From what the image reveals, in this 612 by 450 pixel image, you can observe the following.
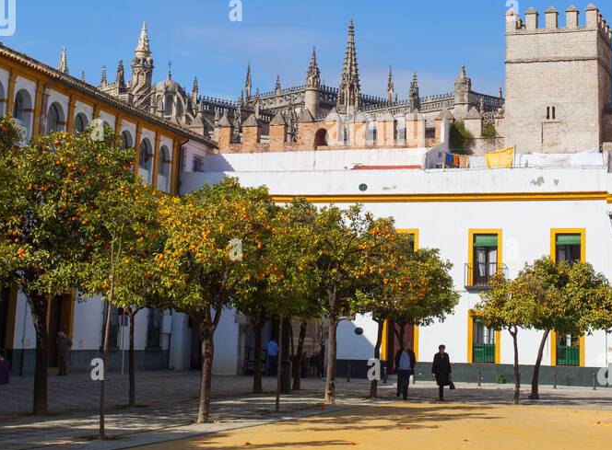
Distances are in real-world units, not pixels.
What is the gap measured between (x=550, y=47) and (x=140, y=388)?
110 feet

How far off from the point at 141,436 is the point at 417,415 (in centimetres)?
725

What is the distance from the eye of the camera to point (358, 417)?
68.7ft

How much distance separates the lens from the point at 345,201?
37.9 m

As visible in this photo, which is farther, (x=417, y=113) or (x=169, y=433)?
(x=417, y=113)

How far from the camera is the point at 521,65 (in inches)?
2109

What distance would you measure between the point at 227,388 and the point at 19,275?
12.0 metres

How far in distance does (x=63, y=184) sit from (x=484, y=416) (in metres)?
10.2

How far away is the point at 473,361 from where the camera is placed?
114 ft

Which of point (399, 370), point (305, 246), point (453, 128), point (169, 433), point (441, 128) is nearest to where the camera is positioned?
point (169, 433)

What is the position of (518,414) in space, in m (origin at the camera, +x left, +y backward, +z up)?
(-4.82, -22.42, -4.30)

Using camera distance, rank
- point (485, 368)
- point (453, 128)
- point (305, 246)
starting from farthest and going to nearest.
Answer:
1. point (453, 128)
2. point (485, 368)
3. point (305, 246)

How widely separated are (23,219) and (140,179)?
304 cm

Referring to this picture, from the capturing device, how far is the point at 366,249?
946 inches

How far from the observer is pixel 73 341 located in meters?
34.6

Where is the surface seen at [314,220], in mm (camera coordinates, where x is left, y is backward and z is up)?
(-223, -24430, 118)

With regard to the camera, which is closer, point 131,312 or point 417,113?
point 131,312

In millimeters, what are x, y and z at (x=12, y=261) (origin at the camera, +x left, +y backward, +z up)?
(5318, -18491, -656)

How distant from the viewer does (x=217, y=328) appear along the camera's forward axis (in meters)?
38.8

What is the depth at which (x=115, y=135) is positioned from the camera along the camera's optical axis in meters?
21.2

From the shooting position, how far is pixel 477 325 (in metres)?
34.7

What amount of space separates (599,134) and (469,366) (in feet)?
72.0

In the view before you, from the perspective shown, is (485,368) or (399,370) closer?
(399,370)
